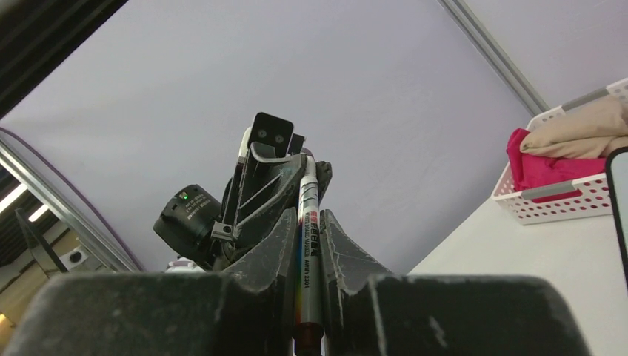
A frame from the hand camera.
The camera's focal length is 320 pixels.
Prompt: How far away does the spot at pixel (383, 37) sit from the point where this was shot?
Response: Approx. 0.774 metres.

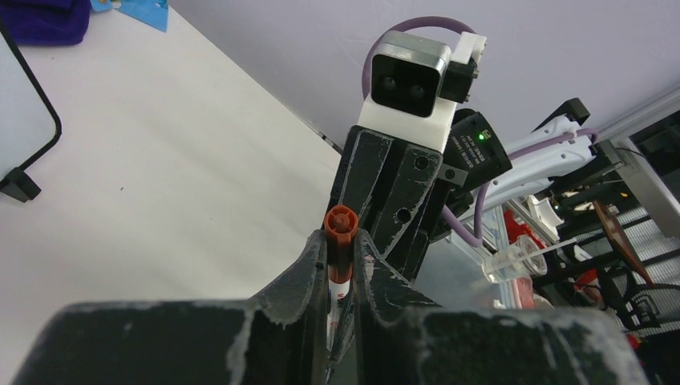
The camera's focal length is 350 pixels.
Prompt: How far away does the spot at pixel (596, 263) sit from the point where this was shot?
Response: Approx. 3.417 metres.

